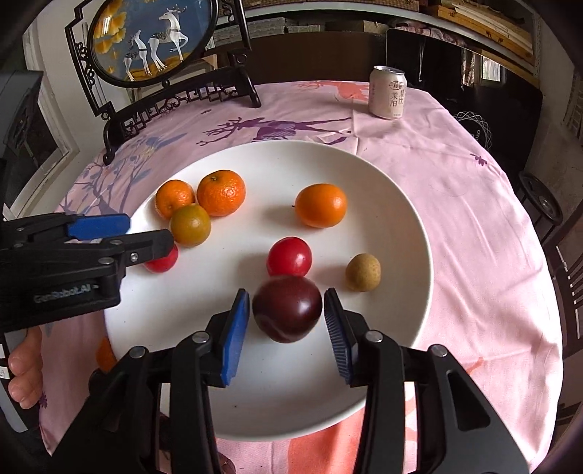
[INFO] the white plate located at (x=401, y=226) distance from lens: 15.1 cm.
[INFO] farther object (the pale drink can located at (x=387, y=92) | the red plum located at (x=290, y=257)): The pale drink can.
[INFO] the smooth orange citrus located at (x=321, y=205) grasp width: 4.1 cm.
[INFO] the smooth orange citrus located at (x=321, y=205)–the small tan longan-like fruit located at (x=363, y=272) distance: 5.9 cm.
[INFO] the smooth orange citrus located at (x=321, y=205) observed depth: 16.2 cm.
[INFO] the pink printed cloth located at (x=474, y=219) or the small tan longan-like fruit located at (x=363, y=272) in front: The small tan longan-like fruit.
